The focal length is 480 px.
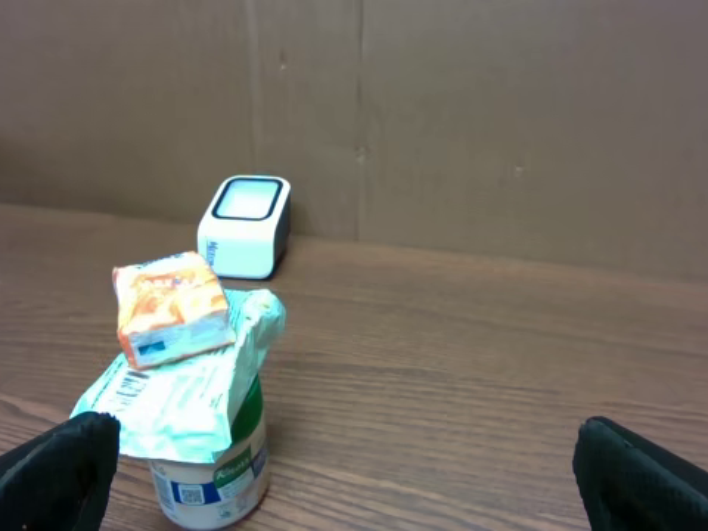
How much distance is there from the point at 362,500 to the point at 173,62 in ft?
1.92

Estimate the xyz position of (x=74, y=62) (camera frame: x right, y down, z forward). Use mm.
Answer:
(-397, -289, 669)

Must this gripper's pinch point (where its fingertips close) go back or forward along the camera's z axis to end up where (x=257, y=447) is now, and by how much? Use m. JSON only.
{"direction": "forward", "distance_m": 0.173}

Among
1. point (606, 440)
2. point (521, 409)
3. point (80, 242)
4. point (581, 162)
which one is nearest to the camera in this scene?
point (606, 440)

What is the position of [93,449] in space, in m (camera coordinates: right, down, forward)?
(-0.048, 0.034, 0.087)

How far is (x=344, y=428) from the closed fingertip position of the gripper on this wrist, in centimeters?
26.4

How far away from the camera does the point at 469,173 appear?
22.99 inches

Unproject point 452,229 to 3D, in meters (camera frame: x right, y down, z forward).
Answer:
(0.127, -0.047, 0.620)

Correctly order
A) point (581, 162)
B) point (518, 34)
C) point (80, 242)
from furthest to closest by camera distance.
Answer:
1. point (80, 242)
2. point (581, 162)
3. point (518, 34)

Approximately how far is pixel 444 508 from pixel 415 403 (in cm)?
9.1

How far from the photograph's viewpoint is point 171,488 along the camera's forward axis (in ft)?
0.82

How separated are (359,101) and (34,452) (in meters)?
0.56

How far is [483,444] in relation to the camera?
33.3cm

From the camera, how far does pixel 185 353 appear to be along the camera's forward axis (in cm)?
23.9

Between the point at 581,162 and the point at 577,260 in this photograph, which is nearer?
the point at 581,162

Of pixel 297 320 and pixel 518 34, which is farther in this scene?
pixel 518 34

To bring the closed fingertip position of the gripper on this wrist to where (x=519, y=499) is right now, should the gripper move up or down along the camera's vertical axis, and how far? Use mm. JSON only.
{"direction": "down", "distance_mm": 109}

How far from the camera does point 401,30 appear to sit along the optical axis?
21.16 inches

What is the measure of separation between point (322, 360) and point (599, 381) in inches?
9.12

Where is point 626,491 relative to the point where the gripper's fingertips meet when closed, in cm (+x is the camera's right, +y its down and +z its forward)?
(4.6, 0.3, -1.6)

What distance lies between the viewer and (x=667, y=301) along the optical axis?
1.697ft

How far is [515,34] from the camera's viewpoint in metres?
0.51

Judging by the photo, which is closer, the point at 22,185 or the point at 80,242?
the point at 80,242

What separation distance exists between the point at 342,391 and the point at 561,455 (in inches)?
6.39

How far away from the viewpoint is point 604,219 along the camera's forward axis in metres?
0.56

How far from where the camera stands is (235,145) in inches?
25.65

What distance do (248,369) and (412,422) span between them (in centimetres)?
15.0
